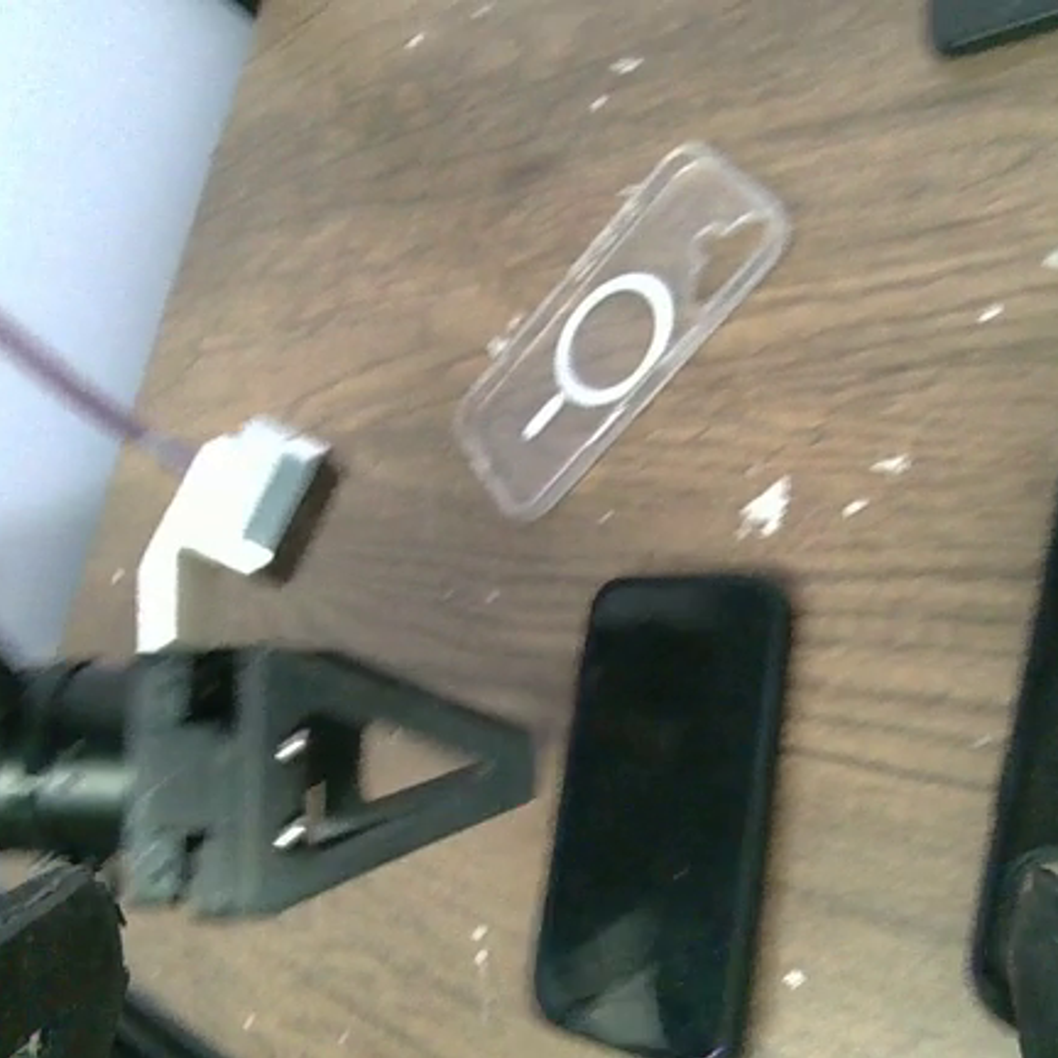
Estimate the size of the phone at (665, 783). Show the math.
Physical span ≈ 14.9 cm
Edges: (633, 1054), (690, 575)
Span in the image = √((690 − 633)² + (1054 − 575)²) = 482 px
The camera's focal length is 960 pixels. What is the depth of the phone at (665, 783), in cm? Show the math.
Distance = focal length × physical span / span in the image = 960 × 14.9 / 482 = 29.7 cm
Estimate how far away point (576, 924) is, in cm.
30.9
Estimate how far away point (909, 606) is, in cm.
28.1
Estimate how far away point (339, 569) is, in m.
0.458
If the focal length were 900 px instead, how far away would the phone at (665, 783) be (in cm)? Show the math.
Distance = focal length × physical span / span in the image = 900 × 14.9 / 482 = 27.8 cm
